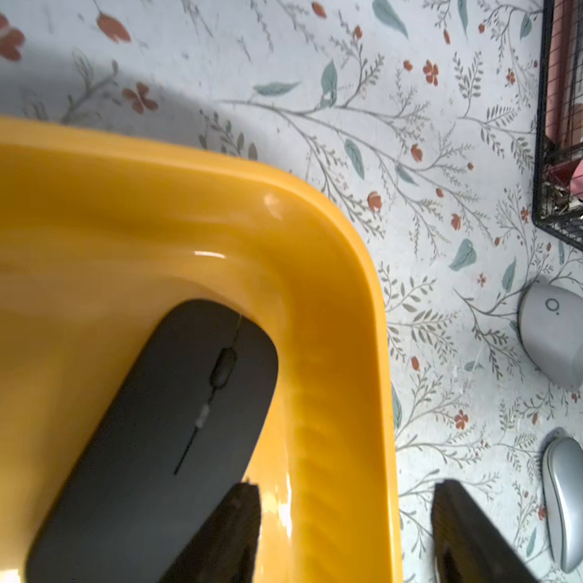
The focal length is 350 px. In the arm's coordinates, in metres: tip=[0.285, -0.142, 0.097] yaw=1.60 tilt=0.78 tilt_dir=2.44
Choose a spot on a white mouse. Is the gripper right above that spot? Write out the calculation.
White mouse: pixel (559, 319)
Where the gripper would land: (263, 442)
Offset right in the image ~ 0.252 m
Offset up in the image ~ 0.054 m
Image right, in the arm's axes = (cos(yaw), sin(yaw)) = (cos(1.60), sin(1.60)) = (-0.029, 1.000)
Image up, in the arm's axes = (-sin(yaw), cos(yaw)) = (-1.000, -0.029)
Move = offset right * image right + offset up * image up = 0.252 * (-0.029, 1.000) + 0.054 * (-1.000, -0.029) = (-0.061, 0.250) m
Goal = tip + move = (0.285, -0.142) + (-0.061, 0.250) = (0.224, 0.108) m
Distance to move = sqrt((-0.061)**2 + 0.250**2) = 0.257 m
Lined up (within 0.02 m)? 0.257 >= 0.02, so no
